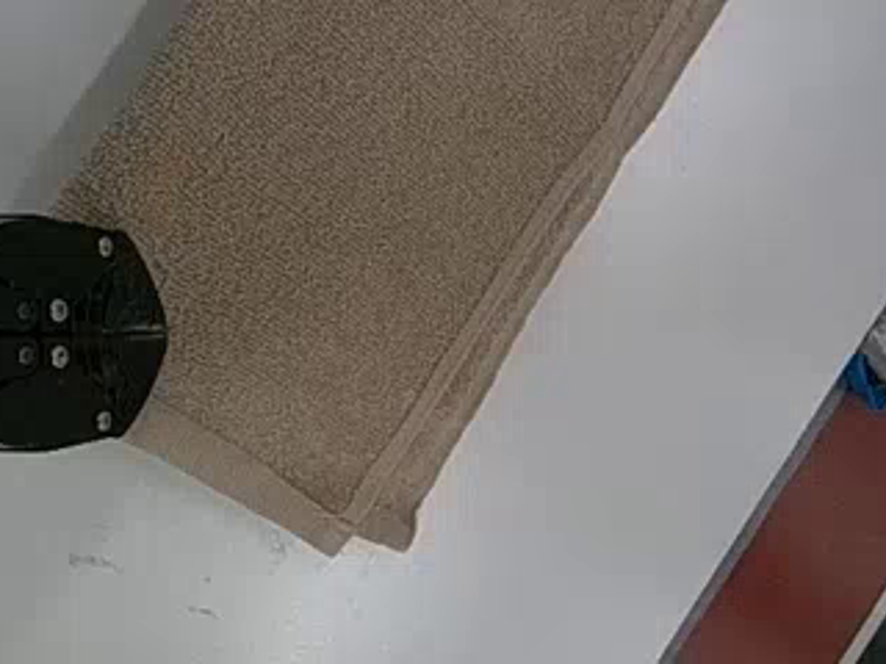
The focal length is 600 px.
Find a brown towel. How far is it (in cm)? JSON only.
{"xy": [350, 167], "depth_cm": 20.6}
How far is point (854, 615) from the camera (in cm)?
206.2
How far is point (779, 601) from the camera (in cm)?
186.4
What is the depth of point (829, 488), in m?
1.832
